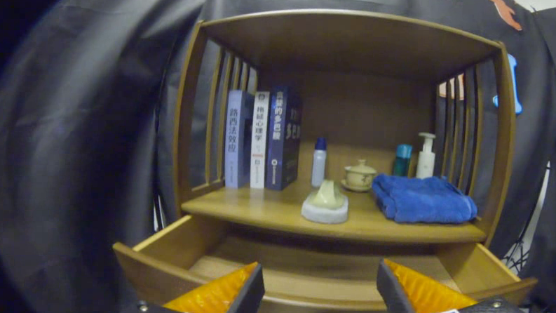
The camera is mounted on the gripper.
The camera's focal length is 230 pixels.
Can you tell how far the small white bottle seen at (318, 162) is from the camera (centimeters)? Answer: 54.9 centimeters.
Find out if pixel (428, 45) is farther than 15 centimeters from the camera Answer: Yes.
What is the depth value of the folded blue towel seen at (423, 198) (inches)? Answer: 12.2 inches.
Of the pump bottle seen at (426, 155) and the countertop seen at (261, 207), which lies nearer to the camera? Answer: The countertop.
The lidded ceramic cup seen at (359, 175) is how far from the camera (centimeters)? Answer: 51.2 centimeters.
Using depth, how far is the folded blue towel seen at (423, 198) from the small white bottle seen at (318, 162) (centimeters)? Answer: 28.1 centimeters.
